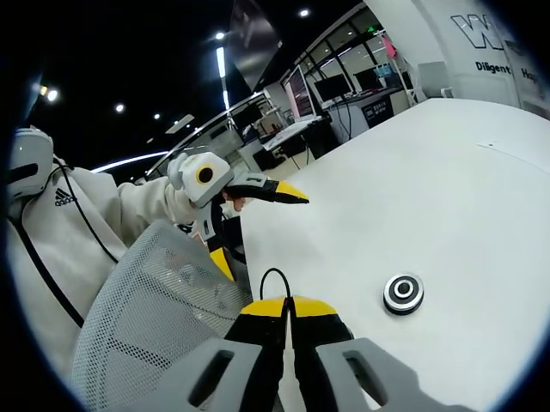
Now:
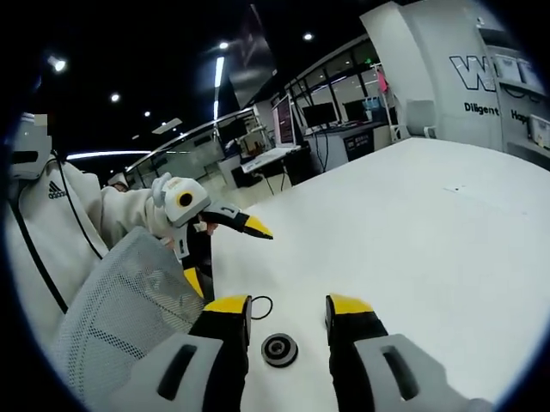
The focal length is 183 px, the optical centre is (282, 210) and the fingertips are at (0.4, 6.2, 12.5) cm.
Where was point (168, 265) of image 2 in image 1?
[196, 256]
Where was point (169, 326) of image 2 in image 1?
[202, 324]
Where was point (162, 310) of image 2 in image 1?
[193, 308]
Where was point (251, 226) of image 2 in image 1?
[283, 191]
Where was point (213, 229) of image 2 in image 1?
[241, 206]
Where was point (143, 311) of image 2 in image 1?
[170, 312]
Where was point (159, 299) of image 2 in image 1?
[189, 296]
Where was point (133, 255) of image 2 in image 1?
[155, 251]
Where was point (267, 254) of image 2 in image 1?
[304, 224]
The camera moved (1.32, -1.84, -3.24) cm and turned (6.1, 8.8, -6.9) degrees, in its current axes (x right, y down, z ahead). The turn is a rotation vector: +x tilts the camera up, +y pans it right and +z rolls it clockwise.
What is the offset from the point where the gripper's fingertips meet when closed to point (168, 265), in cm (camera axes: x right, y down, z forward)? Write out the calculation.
In image 1: (196, 256)
Lens distortion: too large to triangulate
Depth ≈ 27.0 cm
Right of the camera ≈ -20.7 cm
Down from the camera ≈ 9.9 cm
Offset = (right, down, depth) - fingertips = (-20.7, 9.9, 27.0) - (0.4, 6.2, 12.5) = (-21.1, 3.7, 14.5) cm
Would closing now pinch that exact spot? no
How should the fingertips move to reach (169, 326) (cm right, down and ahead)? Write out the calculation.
In image 1: (202, 324)
Lens distortion: too large to triangulate
Depth ≈ 17.8 cm
Right of the camera ≈ -15.7 cm
Down from the camera ≈ 16.1 cm
Offset = (right, down, depth) - fingertips = (-15.7, 16.1, 17.8) - (0.4, 6.2, 12.5) = (-16.1, 9.9, 5.3) cm
Would closing now pinch that exact spot? no
